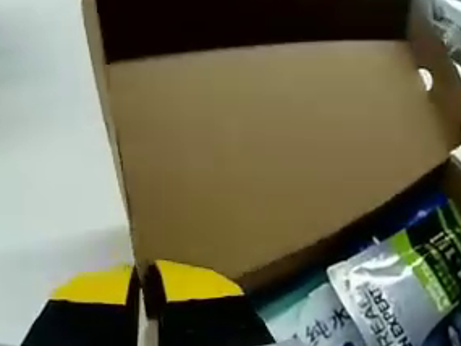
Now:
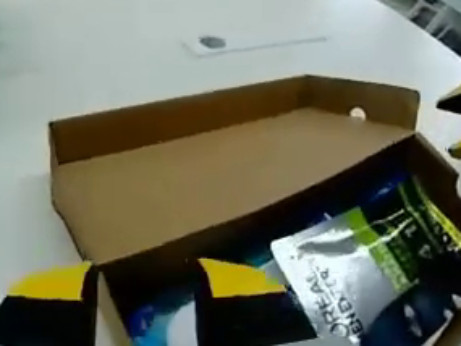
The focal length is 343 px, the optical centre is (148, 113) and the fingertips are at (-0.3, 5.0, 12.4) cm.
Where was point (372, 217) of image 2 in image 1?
[416, 241]
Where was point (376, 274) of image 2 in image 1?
[422, 296]
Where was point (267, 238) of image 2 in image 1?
[325, 263]
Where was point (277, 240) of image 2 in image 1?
[333, 265]
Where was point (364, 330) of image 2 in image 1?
out of view
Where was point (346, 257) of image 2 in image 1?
[395, 281]
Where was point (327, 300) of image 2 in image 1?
[381, 325]
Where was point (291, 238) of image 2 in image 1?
[346, 263]
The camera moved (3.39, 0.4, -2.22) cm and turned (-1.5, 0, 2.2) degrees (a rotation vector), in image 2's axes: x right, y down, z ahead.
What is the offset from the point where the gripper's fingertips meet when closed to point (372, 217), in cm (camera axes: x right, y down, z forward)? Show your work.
In image 1: (416, 241)
Lens distortion: too large to triangulate
Depth ≈ 20.4 cm
Right of the camera ≈ 16.5 cm
Down from the camera ≈ 7.7 cm
From the fingertips = (right, down, depth) − fingertips = (16.5, 7.7, 20.4) − (-0.3, 5.0, 12.4) = (16.8, 2.7, 8.0) cm
Between the fingers? no
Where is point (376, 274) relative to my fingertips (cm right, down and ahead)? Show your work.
In image 1: (422, 296)
Lens distortion: too large to triangulate
Depth ≈ 16.8 cm
Right of the camera ≈ 14.8 cm
Down from the camera ≈ 10.4 cm
From the fingertips = (right, down, depth) − fingertips = (14.8, 10.4, 16.8) − (-0.3, 5.0, 12.4) = (15.1, 5.4, 4.4) cm
Between the fingers? no
